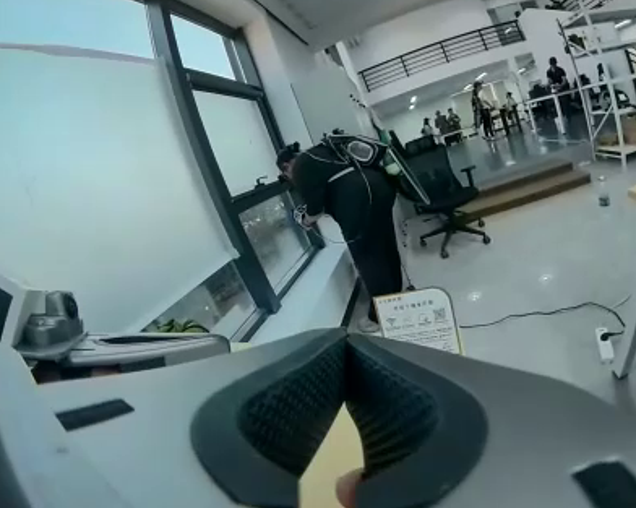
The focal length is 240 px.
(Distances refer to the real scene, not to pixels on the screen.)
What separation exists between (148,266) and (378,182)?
1161 mm

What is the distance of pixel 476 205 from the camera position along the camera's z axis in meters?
2.186

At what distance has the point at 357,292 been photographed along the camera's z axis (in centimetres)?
192.5

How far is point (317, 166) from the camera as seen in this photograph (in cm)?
125.4

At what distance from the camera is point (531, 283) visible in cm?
114.6

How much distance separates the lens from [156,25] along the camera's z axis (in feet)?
3.073

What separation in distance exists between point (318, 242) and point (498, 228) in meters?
1.625

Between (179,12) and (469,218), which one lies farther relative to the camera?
(469,218)

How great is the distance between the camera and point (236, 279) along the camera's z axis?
1410 mm

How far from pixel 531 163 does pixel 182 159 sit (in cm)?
352.9

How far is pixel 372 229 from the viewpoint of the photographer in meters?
1.304

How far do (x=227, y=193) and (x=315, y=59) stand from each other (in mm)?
2600

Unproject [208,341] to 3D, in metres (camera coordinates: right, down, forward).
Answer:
(-0.072, 0.059, 0.158)

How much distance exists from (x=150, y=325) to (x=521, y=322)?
66.10 inches

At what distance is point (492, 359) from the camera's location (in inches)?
36.84

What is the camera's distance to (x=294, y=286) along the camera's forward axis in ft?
5.508

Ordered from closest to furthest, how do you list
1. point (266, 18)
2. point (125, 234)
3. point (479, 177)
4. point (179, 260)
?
1. point (125, 234)
2. point (179, 260)
3. point (266, 18)
4. point (479, 177)

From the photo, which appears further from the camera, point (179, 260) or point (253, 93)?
point (253, 93)

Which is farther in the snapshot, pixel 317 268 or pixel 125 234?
pixel 317 268

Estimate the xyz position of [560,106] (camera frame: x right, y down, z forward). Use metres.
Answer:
(4.011, -2.315, 2.411)

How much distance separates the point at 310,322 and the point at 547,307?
124.7 cm

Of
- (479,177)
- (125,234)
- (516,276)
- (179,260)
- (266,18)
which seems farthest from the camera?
(479,177)

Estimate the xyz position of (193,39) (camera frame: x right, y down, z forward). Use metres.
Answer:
(-0.966, -1.488, 1.293)
